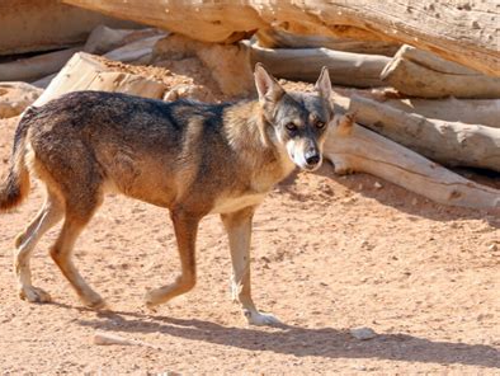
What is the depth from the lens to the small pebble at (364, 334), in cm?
821.1
